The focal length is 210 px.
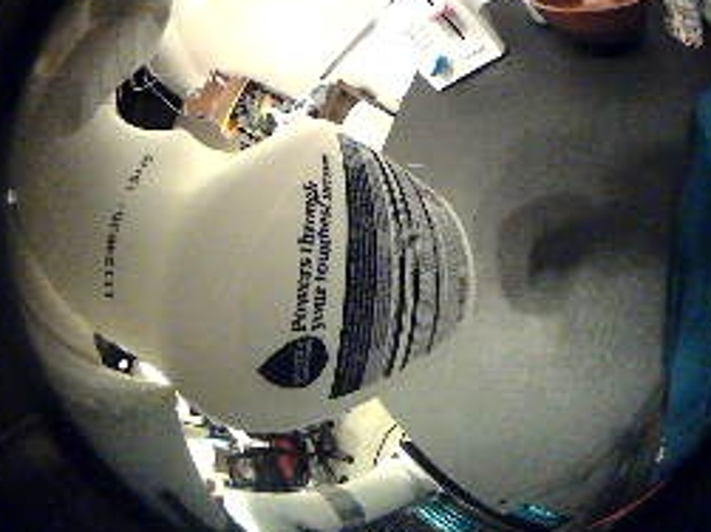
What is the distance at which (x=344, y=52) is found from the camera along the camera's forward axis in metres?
0.682

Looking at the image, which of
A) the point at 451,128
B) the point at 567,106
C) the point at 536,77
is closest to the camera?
the point at 567,106

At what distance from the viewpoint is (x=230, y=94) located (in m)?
1.340

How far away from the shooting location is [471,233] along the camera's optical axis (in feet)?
0.796

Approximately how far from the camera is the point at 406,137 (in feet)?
1.257

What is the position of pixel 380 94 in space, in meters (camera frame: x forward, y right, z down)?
(0.961, 0.115, -0.970)

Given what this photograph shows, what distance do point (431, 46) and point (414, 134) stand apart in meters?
0.177

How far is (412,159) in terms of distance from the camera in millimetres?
358

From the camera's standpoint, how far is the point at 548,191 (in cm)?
15.9

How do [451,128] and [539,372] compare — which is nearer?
[539,372]

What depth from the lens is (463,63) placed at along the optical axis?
0.735 feet

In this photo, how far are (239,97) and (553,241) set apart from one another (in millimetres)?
2243

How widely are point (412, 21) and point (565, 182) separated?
0.325 metres

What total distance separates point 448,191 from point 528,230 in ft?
0.440

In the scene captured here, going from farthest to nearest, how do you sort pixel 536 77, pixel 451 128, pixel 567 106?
pixel 451 128 → pixel 536 77 → pixel 567 106

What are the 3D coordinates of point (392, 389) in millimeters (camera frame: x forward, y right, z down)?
(320, 48, 194)

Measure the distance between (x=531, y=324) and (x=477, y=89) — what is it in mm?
365

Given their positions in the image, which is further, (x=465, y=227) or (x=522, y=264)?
(x=465, y=227)

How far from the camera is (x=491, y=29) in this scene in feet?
0.508

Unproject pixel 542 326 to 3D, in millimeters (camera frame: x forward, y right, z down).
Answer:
(162, 173, 74)

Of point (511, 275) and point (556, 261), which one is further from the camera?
point (511, 275)

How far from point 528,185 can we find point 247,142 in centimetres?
353.1

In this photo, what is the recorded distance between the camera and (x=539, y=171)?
6.52 inches
